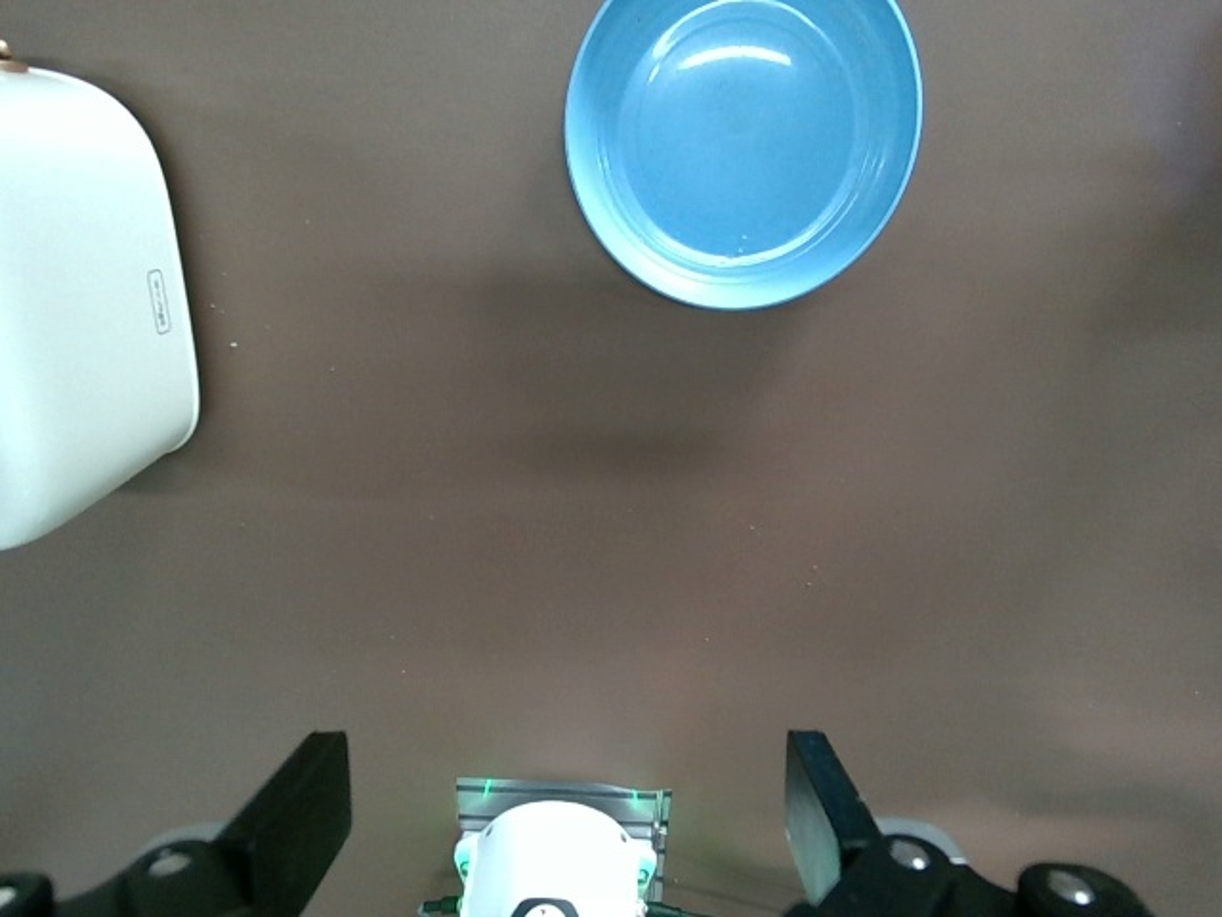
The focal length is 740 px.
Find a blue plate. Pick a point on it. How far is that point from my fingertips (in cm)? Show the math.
Where the fingertips would meet: at (571, 746), depth ≈ 16.4 cm
Blue plate: at (745, 132), depth ≈ 42.8 cm
Forward = object depth − fingertip depth = 42.8 − 16.4 = 26.4 cm
Right of the fingertips ≈ 8.4 cm
Down from the fingertips ≈ -25.7 cm
Distance = √(forward² + right² + down²) = √(26.4² + 8.4² + (-25.7)²) = 37.8 cm
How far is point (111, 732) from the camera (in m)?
0.645
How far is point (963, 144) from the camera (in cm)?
43.4
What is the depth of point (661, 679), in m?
0.612
